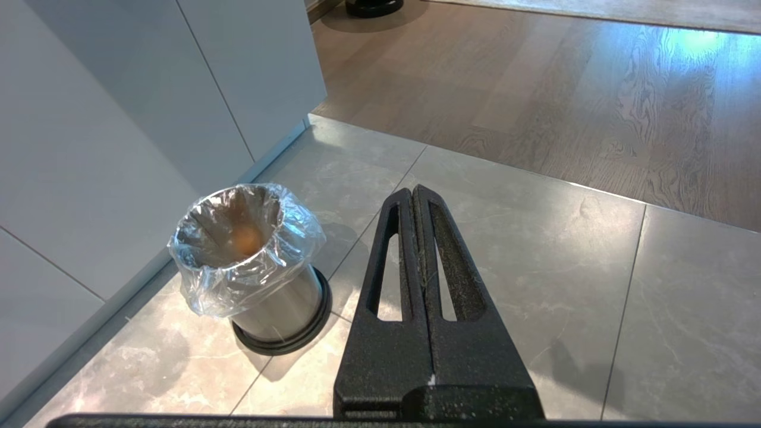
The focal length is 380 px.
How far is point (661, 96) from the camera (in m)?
1.168
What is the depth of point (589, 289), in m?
0.794
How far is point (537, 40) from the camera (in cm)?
145.8
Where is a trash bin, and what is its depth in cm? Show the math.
Pixel: (247, 241)
Opposite edges: (230, 188), (280, 354)
Apparent size = √((280 − 230)² + (354 − 188)²) = 173 px
True size ≈ 35.0 cm
Depth = focal length × true size / apparent size = 380 × 35.0 / 173 = 76.9 cm
